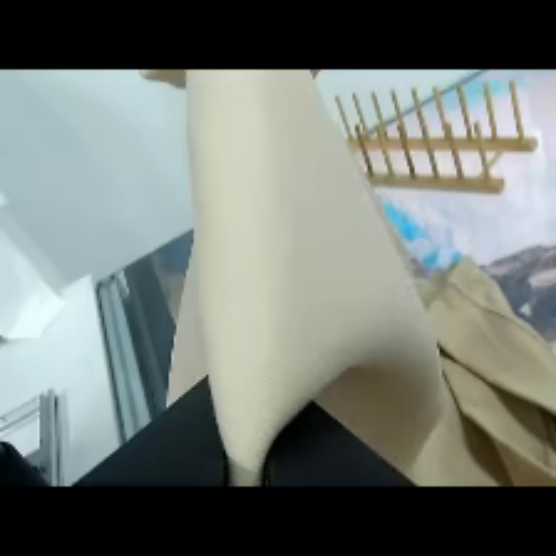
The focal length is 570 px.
Input: Could you estimate how far the surface at (117, 105) is from the camera? Answer in inches. Round it.
Output: 41 inches
Input: The surface at (58, 227): less than 90 inches from camera? (yes/no)
Output: Yes
Input: the camera and the surface at (549, 202) more than 20 inches apart? (yes/no)
Output: Yes
Input: What's the depth of the surface at (505, 261) in this frame? Answer in inches. Round it.
Output: 28 inches
